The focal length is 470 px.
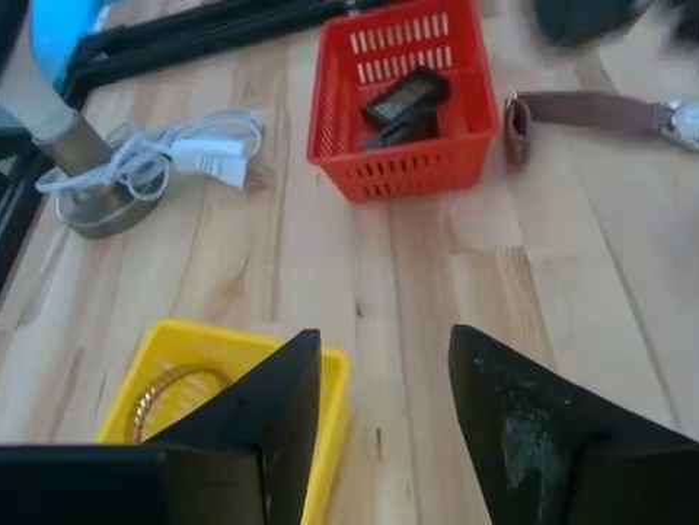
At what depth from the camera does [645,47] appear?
1.131ft

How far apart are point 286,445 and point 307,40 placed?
46.8 centimetres

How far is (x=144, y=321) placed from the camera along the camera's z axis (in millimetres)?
325

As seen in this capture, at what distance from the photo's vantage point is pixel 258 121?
41.1cm

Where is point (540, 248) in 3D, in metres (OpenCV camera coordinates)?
(0.113, -0.008, 0.279)

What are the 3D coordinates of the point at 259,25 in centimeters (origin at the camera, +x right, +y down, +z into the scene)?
(-9.0, -23.8, 47.4)

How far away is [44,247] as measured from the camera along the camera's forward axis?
39.6cm

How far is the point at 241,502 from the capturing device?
0.049 meters

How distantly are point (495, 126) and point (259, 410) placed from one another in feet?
0.788

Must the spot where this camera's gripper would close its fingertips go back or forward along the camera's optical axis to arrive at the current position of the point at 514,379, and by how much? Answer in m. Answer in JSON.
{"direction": "back", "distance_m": 0.033}

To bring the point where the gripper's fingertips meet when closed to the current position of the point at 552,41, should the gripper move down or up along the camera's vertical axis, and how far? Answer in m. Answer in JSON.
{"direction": "up", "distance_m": 0.087}

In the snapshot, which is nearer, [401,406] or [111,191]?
[401,406]

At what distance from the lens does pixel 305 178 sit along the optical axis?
0.361 m

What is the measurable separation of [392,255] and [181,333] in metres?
0.135

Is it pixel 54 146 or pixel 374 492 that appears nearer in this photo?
pixel 374 492

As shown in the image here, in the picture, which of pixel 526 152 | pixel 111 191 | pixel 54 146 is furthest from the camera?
pixel 111 191

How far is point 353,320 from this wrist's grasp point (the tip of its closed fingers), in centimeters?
17.6

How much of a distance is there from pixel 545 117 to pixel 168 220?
11.45 inches

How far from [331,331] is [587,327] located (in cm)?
14.1

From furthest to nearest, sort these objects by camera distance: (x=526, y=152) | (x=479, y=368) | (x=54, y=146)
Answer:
(x=54, y=146) → (x=526, y=152) → (x=479, y=368)

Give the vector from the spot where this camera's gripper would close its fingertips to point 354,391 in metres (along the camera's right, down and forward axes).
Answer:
(-0.007, 0.051, 0.151)

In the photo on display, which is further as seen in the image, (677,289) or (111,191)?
(111,191)

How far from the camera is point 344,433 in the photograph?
0.240 m

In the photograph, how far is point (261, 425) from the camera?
61 millimetres

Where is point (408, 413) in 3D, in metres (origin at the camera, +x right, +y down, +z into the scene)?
(0.031, 0.079, 0.246)

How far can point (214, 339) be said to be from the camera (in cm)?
23.6

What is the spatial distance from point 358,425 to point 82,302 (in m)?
0.235
